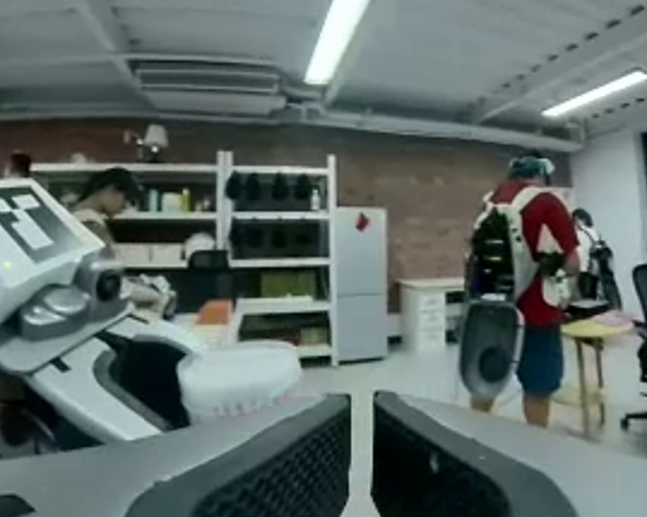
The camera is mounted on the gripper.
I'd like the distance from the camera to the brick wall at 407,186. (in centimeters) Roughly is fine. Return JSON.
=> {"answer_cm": 417}
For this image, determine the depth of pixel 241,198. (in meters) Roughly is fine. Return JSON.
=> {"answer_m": 3.27}
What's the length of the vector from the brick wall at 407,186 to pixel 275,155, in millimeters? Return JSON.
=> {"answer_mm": 1587}
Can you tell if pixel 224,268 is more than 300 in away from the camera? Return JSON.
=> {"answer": false}
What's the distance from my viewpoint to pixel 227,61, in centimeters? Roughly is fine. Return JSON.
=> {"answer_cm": 288}
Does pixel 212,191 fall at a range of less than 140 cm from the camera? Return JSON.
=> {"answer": false}
